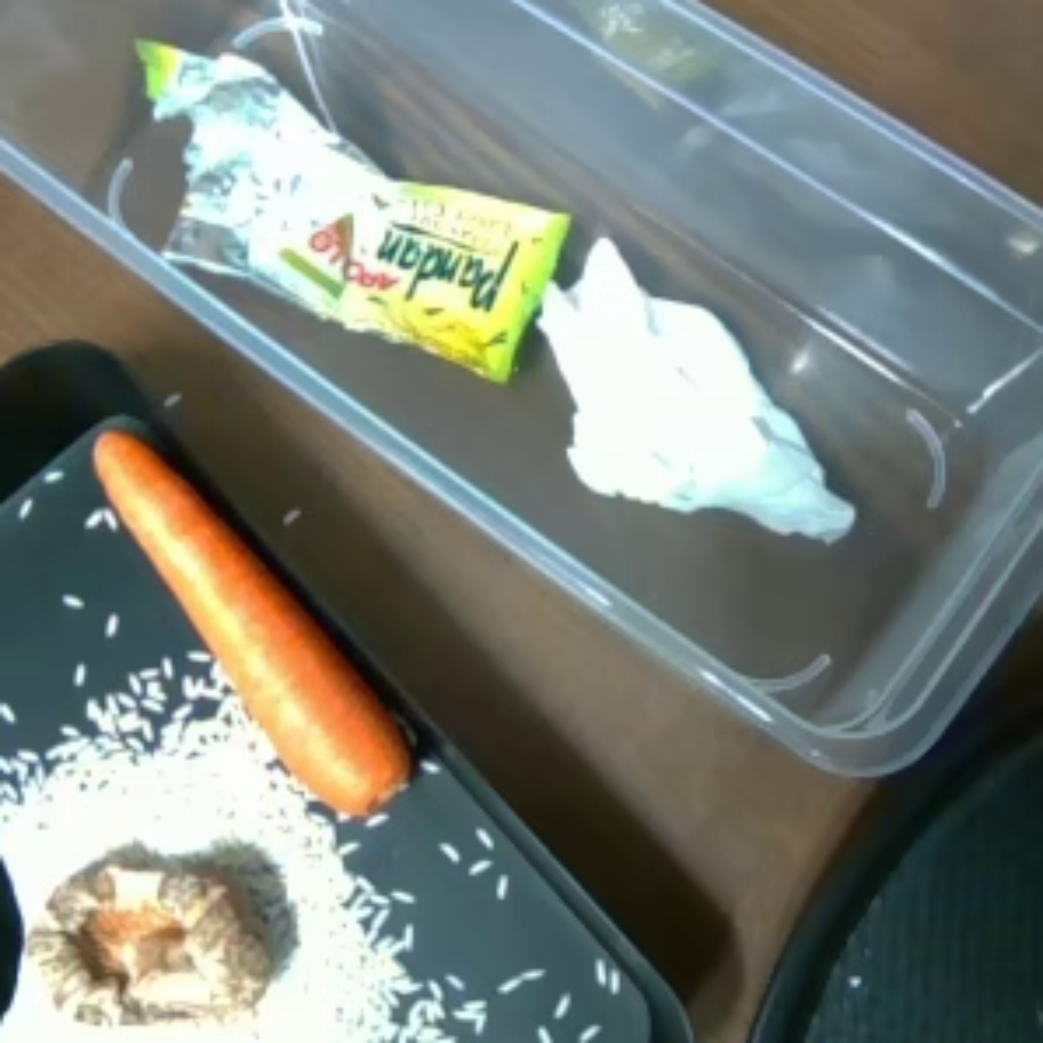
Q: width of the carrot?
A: It measures about 2.7 cm.
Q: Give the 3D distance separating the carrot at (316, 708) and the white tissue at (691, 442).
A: Around 12.7 cm.
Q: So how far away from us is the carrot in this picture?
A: 31.2 cm.
